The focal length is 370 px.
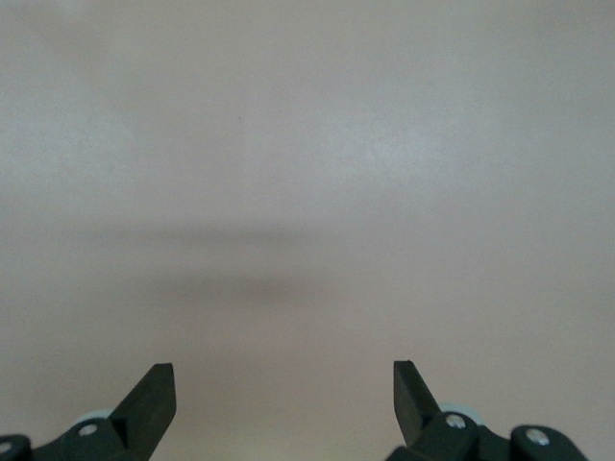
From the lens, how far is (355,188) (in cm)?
59.0

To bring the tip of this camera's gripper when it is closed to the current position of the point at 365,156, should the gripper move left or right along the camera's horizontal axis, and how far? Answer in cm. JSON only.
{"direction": "right", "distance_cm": 9.8}

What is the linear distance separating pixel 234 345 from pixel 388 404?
0.28 metres

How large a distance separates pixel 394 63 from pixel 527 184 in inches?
10.99

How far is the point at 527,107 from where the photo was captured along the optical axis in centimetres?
56.1

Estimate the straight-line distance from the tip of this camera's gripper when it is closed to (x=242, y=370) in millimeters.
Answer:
520

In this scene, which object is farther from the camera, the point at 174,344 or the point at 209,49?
the point at 174,344

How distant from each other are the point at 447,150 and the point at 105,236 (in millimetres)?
573

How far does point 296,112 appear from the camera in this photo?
0.58 m

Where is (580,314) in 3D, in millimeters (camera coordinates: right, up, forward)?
(443, -135, 601)

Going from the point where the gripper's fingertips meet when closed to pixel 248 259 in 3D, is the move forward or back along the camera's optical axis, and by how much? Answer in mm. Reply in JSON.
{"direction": "forward", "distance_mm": 449}

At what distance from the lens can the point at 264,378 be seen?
2.104 feet

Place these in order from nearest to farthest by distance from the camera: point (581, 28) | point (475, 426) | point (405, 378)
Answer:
point (475, 426), point (405, 378), point (581, 28)

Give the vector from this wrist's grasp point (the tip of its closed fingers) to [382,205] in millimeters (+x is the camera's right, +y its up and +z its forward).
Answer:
(127, 103, 427)

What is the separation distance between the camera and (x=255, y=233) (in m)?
0.61

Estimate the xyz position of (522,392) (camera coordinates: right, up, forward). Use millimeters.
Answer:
(360, -272, 624)

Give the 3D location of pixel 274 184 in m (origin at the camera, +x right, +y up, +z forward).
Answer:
(-0.057, 0.075, 0.594)

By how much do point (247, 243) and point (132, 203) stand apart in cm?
20.1

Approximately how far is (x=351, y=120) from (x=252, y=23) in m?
0.21

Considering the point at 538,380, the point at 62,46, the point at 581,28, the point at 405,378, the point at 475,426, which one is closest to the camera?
the point at 475,426

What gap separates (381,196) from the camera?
0.59m

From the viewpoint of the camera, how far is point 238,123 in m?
0.58

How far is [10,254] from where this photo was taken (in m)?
0.63

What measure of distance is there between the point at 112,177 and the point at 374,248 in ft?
1.45

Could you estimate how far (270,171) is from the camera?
591 mm

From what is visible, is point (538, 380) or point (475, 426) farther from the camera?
point (538, 380)

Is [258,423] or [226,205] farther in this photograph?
[258,423]
